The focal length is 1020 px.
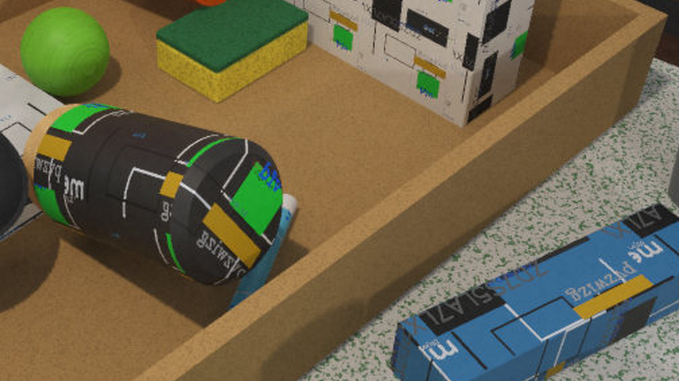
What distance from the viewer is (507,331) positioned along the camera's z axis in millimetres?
529

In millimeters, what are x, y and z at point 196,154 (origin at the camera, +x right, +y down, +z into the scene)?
(-69, -18, 491)

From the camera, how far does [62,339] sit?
544 millimetres

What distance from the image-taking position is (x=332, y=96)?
0.72 metres

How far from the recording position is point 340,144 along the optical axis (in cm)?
68.4

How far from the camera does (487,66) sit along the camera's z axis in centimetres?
68.6

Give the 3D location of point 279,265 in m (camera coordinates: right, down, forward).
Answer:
(-0.035, 0.044, 0.598)

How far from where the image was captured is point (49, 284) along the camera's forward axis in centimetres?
57.2

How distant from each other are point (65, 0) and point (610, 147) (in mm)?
423

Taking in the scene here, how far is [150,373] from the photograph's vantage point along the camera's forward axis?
445 mm

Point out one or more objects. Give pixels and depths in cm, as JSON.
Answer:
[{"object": "sponge", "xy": [232, 42], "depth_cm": 70.8}]

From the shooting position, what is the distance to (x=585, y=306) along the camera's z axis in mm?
547

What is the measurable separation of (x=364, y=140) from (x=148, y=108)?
0.492 ft
